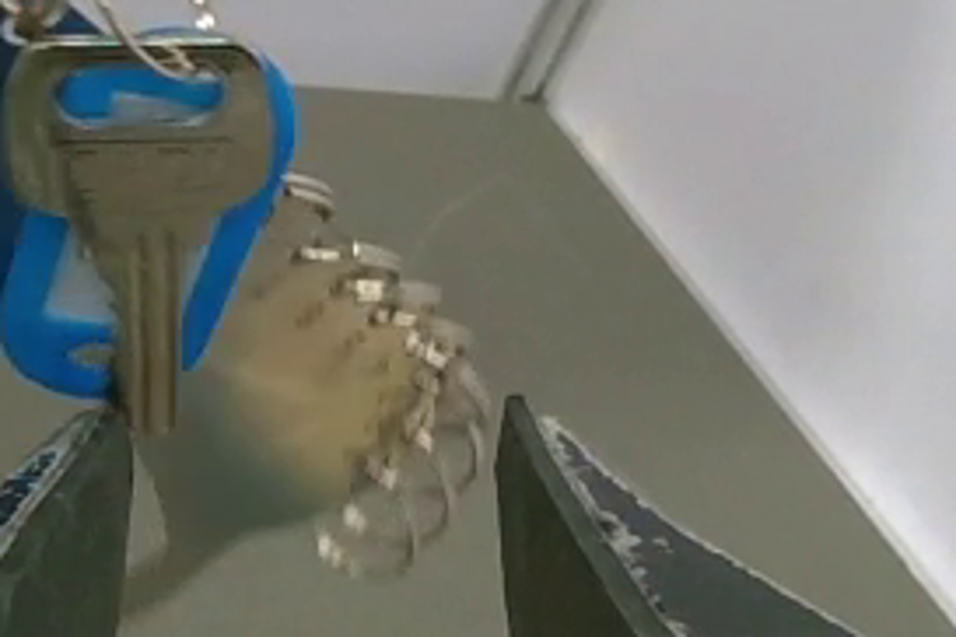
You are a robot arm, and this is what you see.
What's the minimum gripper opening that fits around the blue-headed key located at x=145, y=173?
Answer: 0.025 m
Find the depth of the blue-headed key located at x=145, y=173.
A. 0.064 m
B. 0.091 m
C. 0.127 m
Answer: C
